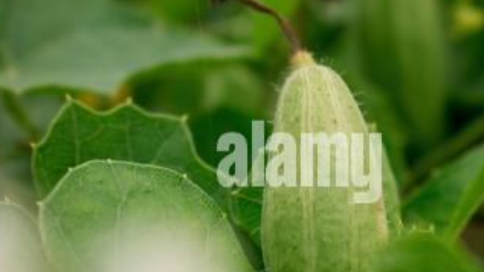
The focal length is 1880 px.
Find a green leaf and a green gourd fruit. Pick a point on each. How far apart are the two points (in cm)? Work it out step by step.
Green leaf: pixel (138, 216), depth ~ 54.2 cm
Green gourd fruit: pixel (319, 217), depth ~ 53.7 cm
Difference in the image plane ~ 5.2 cm
Depth difference = 54.2 - 53.7 = 0.5 cm
Straight-line distance = sqrt(difference in the image plane**2 + depth difference**2) = sqrt(5.2**2 + 0.5**2) = 5.2 cm
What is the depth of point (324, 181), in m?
0.54
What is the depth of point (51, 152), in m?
0.60
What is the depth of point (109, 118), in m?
0.60
